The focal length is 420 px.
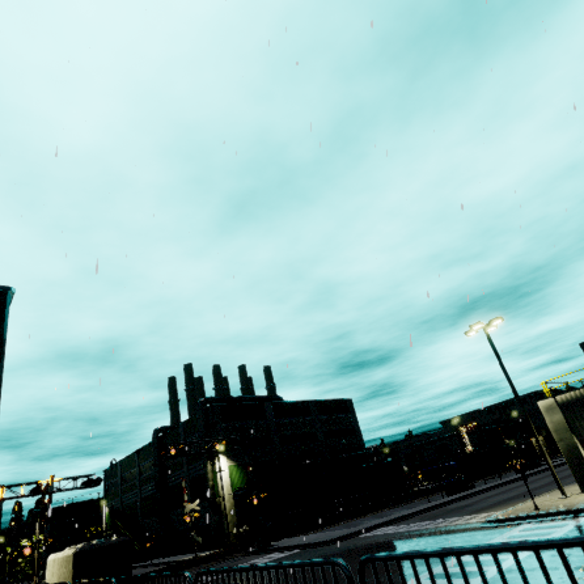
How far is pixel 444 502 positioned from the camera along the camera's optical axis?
38.4 m

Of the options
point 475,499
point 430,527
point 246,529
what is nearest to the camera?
point 430,527

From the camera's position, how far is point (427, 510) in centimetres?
3653

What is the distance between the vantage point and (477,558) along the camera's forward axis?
1940 millimetres

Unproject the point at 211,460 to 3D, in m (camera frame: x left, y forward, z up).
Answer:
(9.66, 49.26, -19.76)

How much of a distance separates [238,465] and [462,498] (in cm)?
2380

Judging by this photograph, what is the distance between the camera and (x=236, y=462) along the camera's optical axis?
48965mm

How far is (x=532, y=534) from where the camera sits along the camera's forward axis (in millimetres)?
17052

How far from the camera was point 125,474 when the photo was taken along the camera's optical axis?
68.7m

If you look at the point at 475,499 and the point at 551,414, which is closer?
the point at 551,414

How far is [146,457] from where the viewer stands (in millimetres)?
63161

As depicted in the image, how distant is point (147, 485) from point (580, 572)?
62.0 meters

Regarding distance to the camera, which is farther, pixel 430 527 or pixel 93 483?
pixel 93 483

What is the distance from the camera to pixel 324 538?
31026mm

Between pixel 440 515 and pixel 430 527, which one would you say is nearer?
pixel 430 527

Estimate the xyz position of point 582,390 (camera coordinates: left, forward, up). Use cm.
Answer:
(-1576, 2384, -540)

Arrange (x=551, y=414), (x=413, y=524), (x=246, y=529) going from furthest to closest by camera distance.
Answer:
1. (x=246, y=529)
2. (x=413, y=524)
3. (x=551, y=414)

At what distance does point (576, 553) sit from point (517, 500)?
18.8m

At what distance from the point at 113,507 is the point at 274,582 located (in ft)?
206

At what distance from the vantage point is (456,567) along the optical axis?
14.5 m

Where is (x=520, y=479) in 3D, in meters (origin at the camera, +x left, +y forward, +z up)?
(-24.70, 47.41, -20.48)

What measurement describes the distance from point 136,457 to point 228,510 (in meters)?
26.5

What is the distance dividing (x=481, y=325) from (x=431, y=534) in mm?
12236
